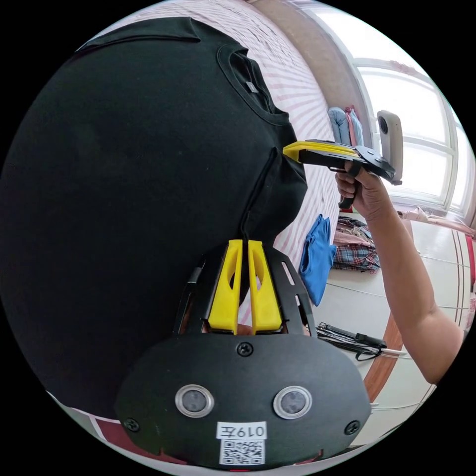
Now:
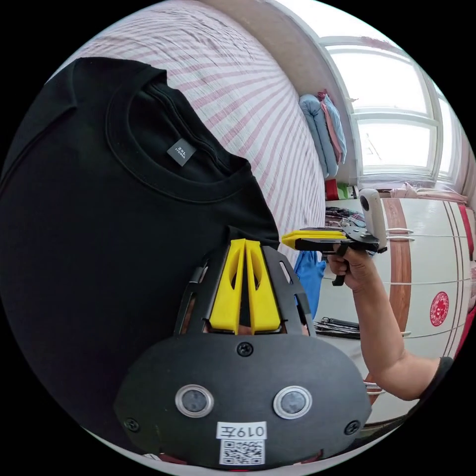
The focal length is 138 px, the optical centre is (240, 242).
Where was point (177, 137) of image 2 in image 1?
[250, 80]
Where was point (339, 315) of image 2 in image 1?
[337, 324]
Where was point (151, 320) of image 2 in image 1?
[202, 151]
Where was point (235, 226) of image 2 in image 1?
[274, 145]
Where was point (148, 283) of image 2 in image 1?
[214, 127]
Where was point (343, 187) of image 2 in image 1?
hidden
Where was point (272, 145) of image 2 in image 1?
[303, 122]
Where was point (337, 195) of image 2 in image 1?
[351, 208]
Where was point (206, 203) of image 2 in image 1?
[260, 116]
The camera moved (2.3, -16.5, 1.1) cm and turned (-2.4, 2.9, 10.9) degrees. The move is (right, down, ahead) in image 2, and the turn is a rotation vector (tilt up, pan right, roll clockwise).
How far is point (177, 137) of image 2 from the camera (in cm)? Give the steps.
In image 1: (250, 80)
Lens distortion: too large to triangulate
Depth by eye ~ 11.3 cm
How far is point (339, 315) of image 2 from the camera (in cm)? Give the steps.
In image 1: (337, 324)
Lens distortion: too large to triangulate
Depth by eye ~ 95.7 cm
